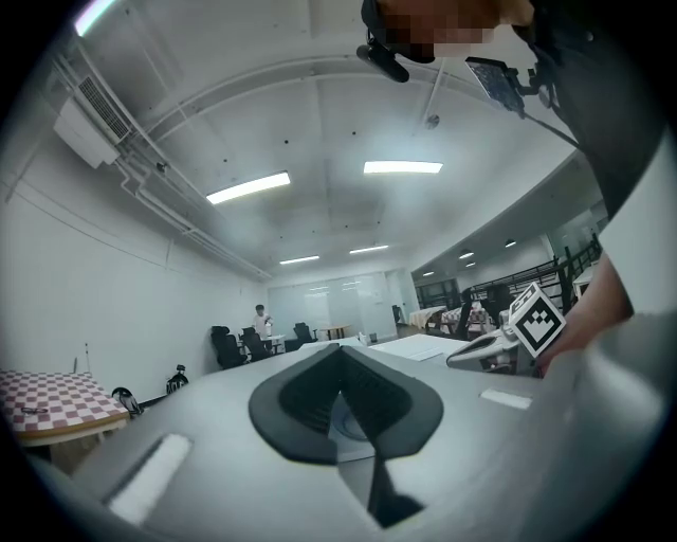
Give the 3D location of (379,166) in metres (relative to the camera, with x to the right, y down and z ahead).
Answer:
(0.554, -1.371, 1.897)

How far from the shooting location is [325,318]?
18.644ft

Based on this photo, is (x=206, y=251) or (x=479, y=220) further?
(x=206, y=251)

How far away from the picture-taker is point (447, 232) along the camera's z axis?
3.660 m

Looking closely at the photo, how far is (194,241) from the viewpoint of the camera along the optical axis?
2.787 metres

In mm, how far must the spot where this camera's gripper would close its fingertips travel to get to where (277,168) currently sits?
3376

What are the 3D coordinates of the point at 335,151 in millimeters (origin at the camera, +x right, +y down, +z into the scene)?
(-39, -2127, 2525)

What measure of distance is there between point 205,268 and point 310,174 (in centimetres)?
318.3

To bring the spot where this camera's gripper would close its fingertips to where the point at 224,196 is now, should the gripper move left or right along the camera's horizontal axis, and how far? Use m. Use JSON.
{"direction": "left", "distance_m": 1.605}

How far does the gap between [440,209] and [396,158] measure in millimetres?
2017

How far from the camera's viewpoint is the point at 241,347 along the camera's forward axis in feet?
10.874

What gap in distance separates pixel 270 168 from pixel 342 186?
5.347ft

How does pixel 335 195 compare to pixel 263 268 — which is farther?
pixel 263 268

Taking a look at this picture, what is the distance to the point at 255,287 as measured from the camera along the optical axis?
5.397 m

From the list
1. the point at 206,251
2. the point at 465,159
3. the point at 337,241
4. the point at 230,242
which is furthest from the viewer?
the point at 337,241

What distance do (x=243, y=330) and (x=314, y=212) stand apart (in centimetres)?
345.0

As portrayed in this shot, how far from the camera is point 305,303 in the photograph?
229.90 inches

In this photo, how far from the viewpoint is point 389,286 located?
6364mm

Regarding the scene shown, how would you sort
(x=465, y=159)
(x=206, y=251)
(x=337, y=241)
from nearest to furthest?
(x=465, y=159)
(x=206, y=251)
(x=337, y=241)

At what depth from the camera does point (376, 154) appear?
2644 millimetres

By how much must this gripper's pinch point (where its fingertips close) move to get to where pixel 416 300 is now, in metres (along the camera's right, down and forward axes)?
(3.089, 1.200, 5.769)

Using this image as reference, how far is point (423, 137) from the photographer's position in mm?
2229

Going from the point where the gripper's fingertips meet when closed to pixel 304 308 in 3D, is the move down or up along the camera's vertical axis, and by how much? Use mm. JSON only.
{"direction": "down", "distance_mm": 1447}

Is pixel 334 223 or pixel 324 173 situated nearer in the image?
pixel 324 173

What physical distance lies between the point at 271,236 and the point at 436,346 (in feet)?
17.642

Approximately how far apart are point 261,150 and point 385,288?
5669mm

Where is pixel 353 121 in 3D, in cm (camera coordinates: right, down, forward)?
(24.9, -231.7, 196.8)
